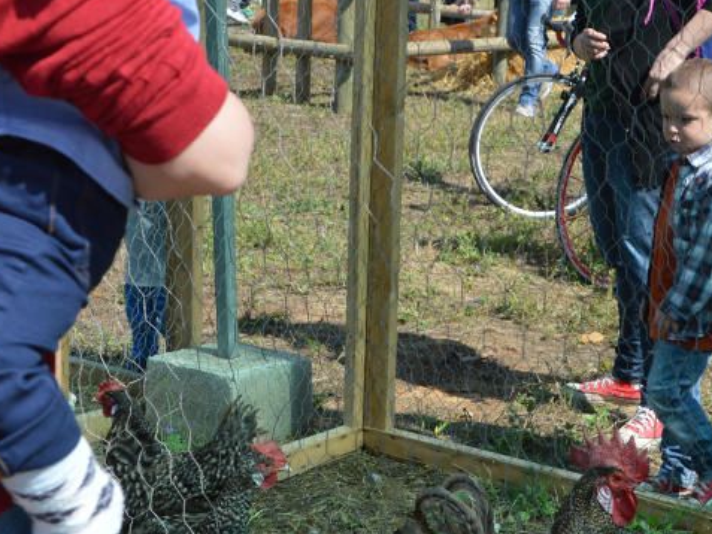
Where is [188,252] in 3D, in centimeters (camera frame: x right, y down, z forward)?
(-48, -4, 401)

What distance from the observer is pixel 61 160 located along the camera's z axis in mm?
984

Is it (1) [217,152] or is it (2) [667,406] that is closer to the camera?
(1) [217,152]

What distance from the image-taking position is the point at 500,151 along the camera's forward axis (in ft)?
24.1

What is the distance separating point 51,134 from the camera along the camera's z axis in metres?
0.98

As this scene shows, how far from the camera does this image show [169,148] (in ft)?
3.22

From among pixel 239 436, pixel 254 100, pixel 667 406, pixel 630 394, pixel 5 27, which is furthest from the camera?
pixel 254 100

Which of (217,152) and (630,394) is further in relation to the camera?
(630,394)

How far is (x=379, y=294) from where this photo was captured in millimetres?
4000

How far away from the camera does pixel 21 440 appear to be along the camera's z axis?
1.00 meters

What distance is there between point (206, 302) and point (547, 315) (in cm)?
137

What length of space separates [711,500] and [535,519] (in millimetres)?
496

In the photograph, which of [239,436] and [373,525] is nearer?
[239,436]

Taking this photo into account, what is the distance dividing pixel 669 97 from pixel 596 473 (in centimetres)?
125

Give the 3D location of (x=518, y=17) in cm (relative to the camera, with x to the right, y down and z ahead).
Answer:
(99, -153, 819)

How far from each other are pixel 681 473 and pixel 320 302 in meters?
2.19

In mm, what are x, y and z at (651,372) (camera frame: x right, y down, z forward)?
(804, 288, 3611)

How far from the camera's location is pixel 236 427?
287 cm

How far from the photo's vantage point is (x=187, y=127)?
0.98m

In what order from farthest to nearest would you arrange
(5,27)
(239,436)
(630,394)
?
(630,394)
(239,436)
(5,27)

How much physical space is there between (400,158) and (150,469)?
1435 millimetres

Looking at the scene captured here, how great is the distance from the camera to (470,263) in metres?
6.15

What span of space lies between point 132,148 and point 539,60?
24.5 feet
